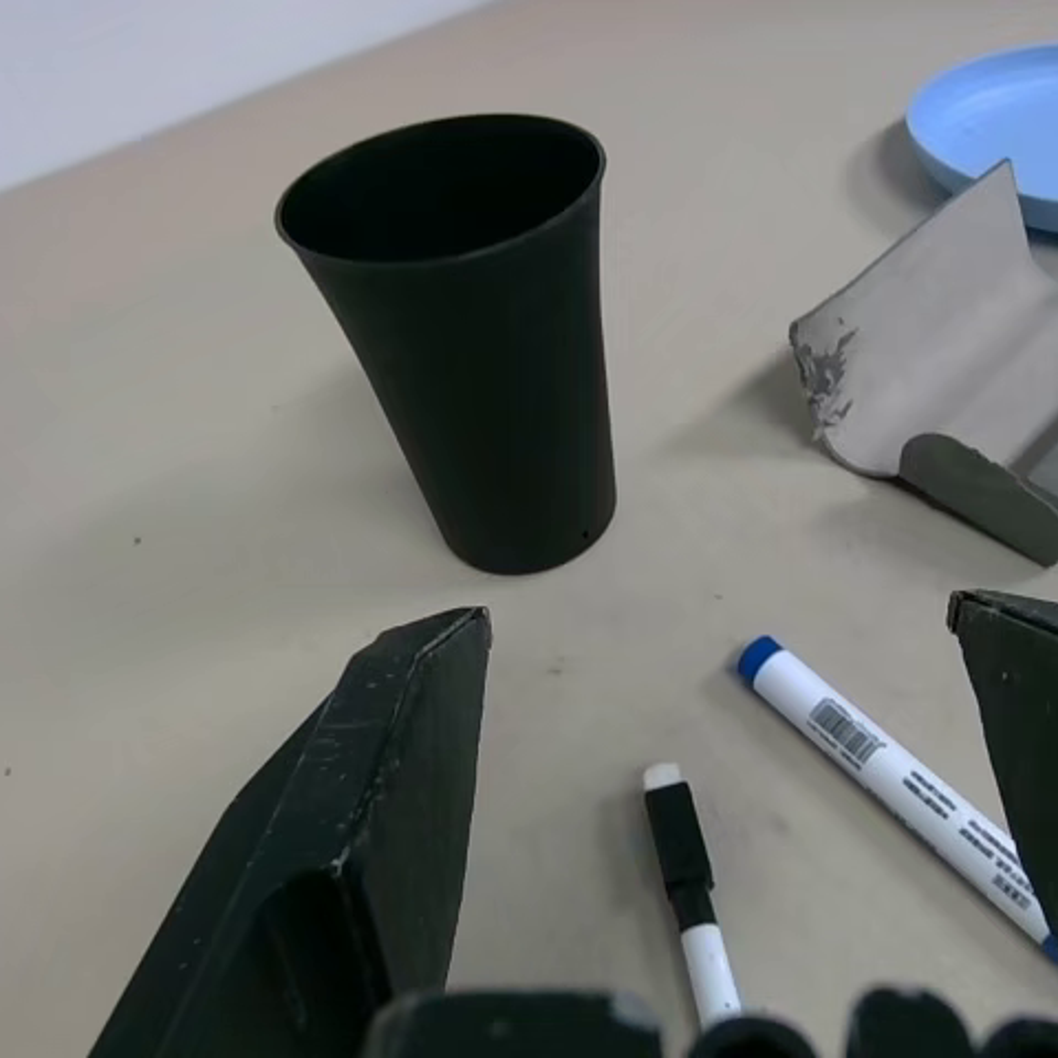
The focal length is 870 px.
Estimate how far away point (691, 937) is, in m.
0.173
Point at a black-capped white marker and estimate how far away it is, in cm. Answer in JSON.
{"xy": [686, 869], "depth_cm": 18.1}
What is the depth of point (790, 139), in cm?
44.4
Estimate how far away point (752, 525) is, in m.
0.262
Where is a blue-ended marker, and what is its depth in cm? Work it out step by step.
Location: (823, 715)
Edge pixels: (894, 814), (933, 771)
Apparent size = sqrt((933 - 894)^2 + (814 - 771)^2) = 58 px
Physical size ≈ 1.3 cm
Depth = focal length * physical size / apparent size = 870 * 1.3 / 58 = 19.5 cm
